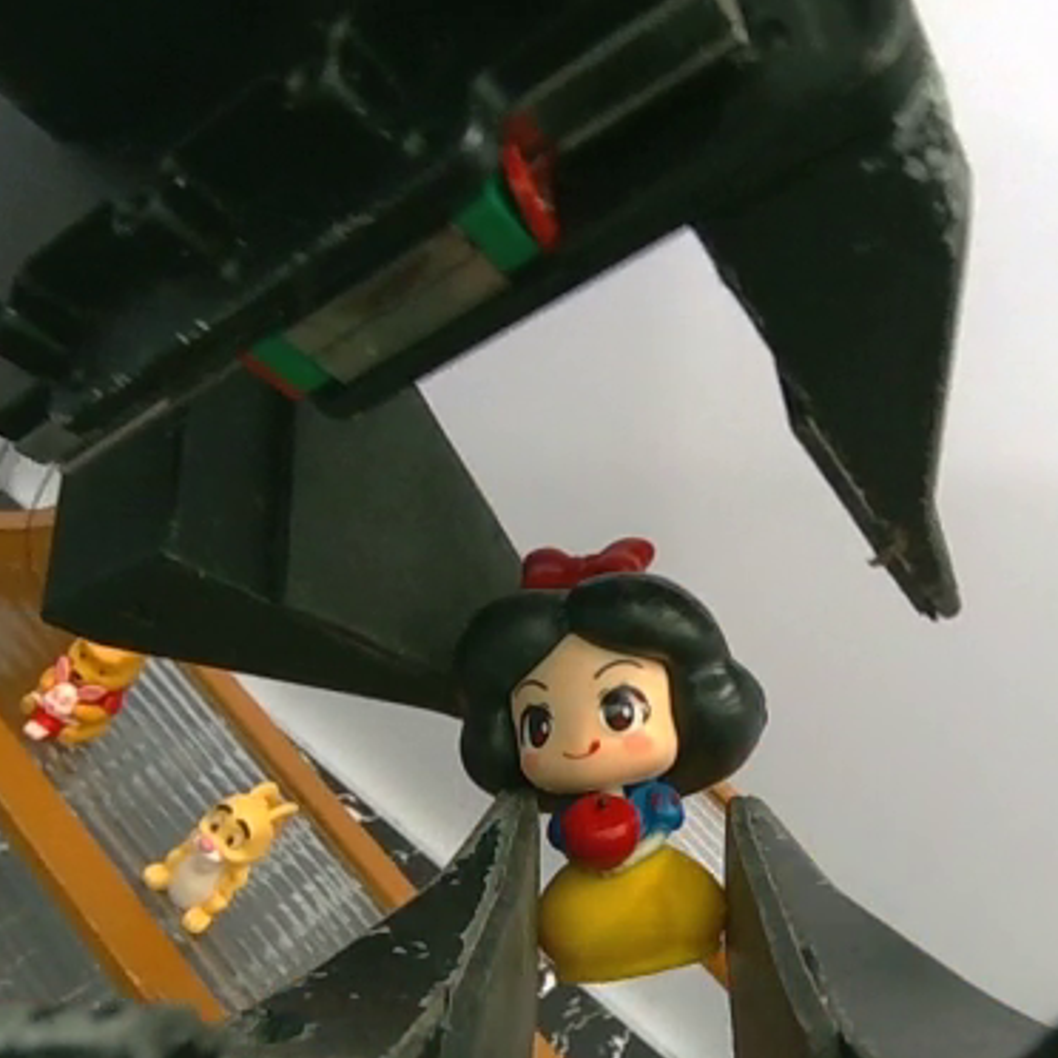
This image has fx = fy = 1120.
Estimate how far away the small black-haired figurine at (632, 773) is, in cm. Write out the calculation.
Real span ~ 5.6 cm
Edge pixels: (538, 553), (710, 956)
Span in the image = sqrt((710 - 538)**2 + (956 - 553)**2) = 438 px
Depth = focal length * real span / span in the image = 1120 * 5.6 / 438 = 14.3 cm
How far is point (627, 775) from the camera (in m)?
0.133
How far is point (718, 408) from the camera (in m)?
0.705
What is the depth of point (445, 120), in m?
0.083
